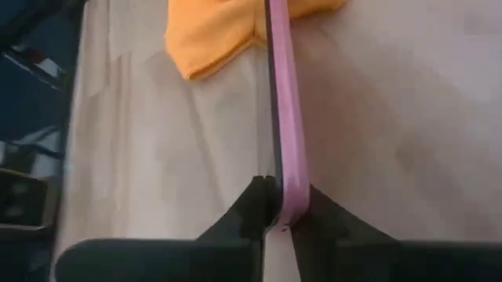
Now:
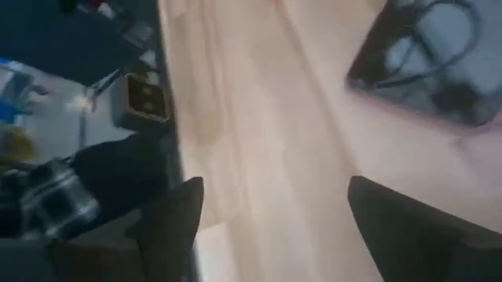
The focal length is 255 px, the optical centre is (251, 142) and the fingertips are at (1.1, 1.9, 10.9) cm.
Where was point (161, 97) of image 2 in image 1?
[41, 195]
